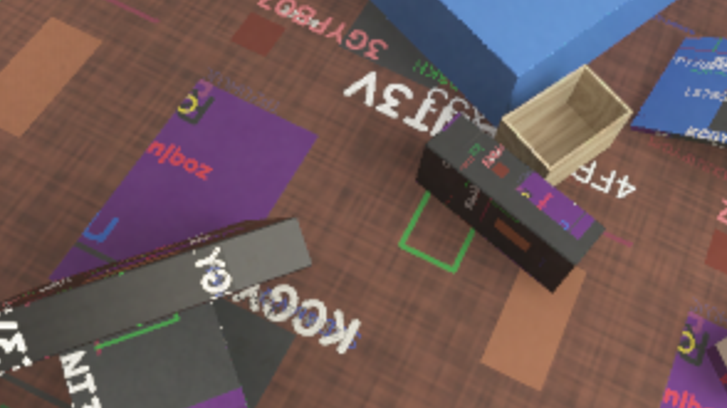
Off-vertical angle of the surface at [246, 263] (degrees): 64°
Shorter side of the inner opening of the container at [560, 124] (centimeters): 3.5 cm
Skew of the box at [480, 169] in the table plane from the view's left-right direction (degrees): 42°
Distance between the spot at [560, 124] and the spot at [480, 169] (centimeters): 9.0 cm
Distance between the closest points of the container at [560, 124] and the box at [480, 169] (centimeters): 0.8 cm
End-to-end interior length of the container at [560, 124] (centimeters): 6.1 cm
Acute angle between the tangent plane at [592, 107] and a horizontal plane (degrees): 89°
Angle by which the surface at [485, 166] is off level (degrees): 0°
